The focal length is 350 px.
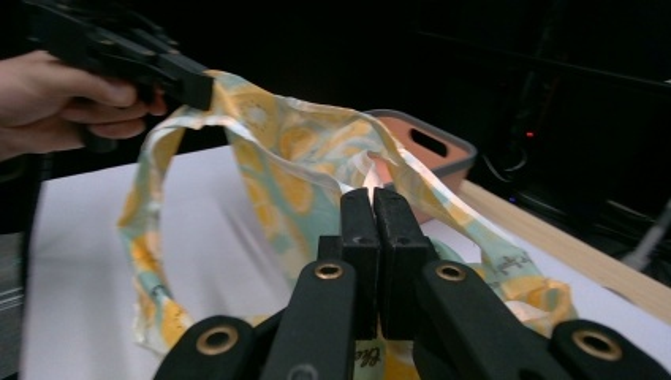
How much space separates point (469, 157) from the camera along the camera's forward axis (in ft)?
1.39

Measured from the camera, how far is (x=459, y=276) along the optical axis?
0.07 metres

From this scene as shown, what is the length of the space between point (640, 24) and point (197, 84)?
1328 millimetres

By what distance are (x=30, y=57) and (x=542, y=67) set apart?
123.4cm

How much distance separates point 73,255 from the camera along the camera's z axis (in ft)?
1.25

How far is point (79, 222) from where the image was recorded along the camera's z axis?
42.8 cm

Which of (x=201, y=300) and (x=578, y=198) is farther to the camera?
(x=578, y=198)

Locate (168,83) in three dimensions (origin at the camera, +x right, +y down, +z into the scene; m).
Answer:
(-0.109, -0.070, 0.223)

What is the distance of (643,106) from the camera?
1.09 metres

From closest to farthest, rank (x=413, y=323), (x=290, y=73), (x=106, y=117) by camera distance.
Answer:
1. (x=413, y=323)
2. (x=106, y=117)
3. (x=290, y=73)

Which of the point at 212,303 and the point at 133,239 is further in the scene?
the point at 212,303

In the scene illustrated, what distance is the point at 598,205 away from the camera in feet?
4.21

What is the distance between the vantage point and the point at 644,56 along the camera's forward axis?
101.2 cm

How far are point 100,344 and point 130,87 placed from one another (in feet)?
0.71

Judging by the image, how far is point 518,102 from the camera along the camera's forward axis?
144.4cm

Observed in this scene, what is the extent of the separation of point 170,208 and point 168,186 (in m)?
0.06

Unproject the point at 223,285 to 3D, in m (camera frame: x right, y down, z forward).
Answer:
(-0.113, 0.098, 0.349)

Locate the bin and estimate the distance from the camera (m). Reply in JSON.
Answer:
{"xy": [431, 146], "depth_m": 0.517}
